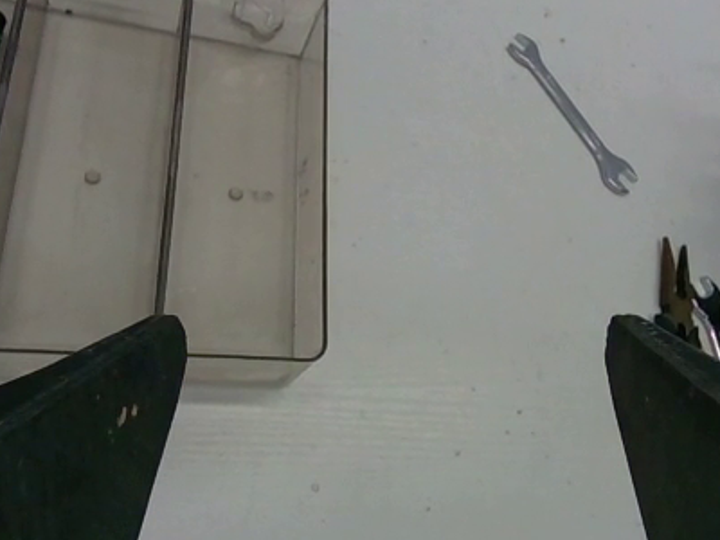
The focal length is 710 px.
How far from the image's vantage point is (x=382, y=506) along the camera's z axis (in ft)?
1.263

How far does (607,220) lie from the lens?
1.649 feet

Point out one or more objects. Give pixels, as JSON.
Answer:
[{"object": "clear bins", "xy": [251, 348]}]

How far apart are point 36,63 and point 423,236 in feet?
0.804

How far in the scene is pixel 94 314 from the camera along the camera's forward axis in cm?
37.0

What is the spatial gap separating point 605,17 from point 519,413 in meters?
0.359

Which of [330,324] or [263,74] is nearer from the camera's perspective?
[330,324]

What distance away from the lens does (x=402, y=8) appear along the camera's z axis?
51.1 centimetres

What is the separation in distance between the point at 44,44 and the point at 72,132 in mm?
59

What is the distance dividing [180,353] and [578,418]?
13.59 inches

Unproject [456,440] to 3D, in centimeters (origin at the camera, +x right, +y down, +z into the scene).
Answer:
(5.7, 9.9, 41.1)

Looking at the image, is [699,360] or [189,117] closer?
[699,360]

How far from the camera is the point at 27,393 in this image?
103 mm

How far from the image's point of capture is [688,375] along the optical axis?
10.2cm

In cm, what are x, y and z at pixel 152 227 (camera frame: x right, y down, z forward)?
(-11.3, -2.3, 39.5)

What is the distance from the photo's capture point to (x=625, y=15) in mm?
591

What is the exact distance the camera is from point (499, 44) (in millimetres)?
529

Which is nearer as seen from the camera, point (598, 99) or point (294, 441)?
point (294, 441)
